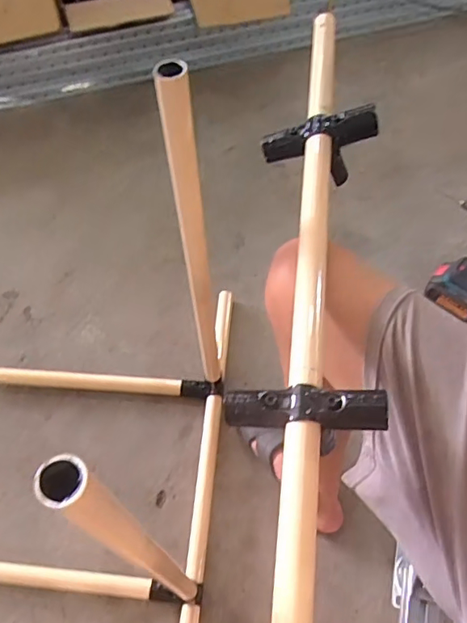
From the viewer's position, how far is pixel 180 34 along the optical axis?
1.395m

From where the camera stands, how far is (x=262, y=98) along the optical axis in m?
1.340

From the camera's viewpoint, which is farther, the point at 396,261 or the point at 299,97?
the point at 299,97

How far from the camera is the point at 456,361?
448 millimetres

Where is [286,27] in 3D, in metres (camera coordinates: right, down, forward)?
(0.140, -0.763, 1.483)

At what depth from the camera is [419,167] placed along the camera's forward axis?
134.3 cm

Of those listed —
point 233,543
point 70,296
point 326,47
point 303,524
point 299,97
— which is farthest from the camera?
point 299,97

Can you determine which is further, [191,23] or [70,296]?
[191,23]

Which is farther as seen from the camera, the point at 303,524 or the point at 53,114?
the point at 53,114

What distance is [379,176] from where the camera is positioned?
134.9 cm

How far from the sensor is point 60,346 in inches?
41.36

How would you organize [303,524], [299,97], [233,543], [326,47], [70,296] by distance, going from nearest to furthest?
[303,524] → [326,47] → [233,543] → [70,296] → [299,97]

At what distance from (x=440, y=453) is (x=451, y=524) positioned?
0.057 metres

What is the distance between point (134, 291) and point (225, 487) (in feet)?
1.511

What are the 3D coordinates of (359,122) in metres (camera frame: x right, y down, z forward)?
(0.138, -0.206, 0.599)

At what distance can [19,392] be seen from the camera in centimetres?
97.6

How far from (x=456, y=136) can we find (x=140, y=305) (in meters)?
0.913

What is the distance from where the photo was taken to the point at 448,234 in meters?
1.200

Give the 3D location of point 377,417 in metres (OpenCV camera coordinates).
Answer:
(0.111, 0.083, 0.407)

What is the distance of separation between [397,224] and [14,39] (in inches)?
39.35

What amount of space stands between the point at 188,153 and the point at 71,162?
87.1 cm

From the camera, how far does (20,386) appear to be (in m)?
0.975

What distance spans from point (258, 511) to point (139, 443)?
0.244 metres
